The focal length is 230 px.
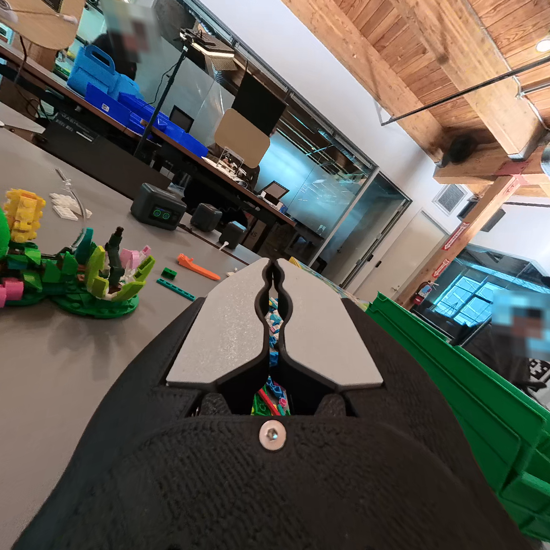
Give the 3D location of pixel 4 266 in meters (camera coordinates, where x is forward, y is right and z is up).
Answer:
(0.152, -0.178, 0.006)

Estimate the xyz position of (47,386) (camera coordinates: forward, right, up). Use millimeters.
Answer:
(126, -124, -60)

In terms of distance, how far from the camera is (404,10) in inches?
87.65

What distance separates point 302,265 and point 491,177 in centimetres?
416.9

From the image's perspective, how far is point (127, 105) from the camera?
1.691m

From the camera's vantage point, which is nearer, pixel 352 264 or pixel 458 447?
pixel 458 447

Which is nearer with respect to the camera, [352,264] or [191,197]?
[191,197]

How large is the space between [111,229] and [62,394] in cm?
25.5

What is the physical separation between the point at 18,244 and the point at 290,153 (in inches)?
160.74

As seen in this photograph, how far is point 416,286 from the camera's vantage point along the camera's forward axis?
336.8cm

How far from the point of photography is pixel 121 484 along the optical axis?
0.141ft

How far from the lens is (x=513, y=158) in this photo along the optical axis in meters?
2.957

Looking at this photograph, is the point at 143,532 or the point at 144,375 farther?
the point at 144,375

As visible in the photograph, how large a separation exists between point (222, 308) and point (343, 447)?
5.9 cm

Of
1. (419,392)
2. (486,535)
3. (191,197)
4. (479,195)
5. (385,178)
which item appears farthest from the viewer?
(479,195)

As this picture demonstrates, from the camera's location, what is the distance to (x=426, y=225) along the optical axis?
4533mm

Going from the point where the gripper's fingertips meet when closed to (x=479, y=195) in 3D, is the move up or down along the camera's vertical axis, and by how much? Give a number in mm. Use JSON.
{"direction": "up", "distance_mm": 1486}

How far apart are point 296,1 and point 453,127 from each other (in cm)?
287.8

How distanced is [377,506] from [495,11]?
3.833 metres

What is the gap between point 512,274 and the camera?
14.224 feet

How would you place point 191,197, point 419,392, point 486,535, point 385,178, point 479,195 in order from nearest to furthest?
point 486,535
point 419,392
point 191,197
point 385,178
point 479,195

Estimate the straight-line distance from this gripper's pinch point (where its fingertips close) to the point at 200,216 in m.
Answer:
0.489

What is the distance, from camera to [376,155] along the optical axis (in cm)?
386.5

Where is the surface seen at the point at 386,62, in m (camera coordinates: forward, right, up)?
(3.314, 1.594, 3.051)

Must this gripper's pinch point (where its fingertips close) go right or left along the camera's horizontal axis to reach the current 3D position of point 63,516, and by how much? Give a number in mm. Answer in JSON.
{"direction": "left", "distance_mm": 38}

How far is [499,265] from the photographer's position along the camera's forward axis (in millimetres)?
4505

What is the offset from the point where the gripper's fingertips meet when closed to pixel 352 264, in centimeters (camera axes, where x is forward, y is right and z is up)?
(470.2, 162.2, 20.5)
